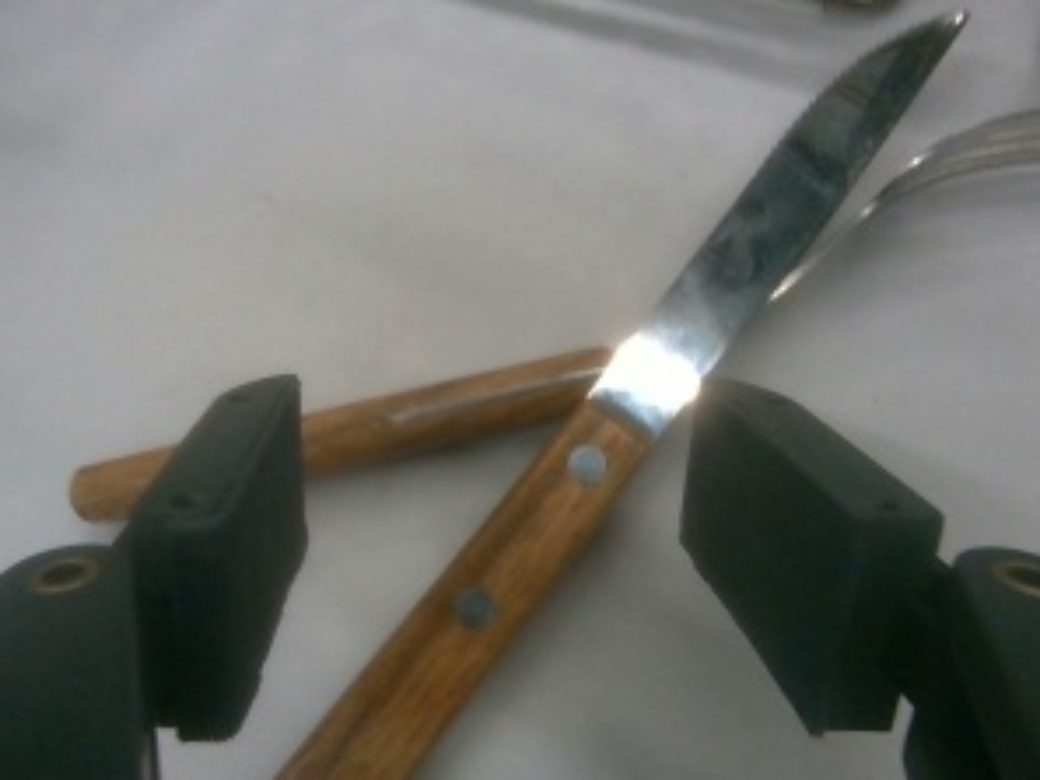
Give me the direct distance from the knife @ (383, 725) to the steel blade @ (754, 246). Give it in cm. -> roughly 10 cm
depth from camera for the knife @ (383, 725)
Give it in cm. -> roughly 11 cm
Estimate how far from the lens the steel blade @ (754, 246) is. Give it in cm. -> roughly 13 cm
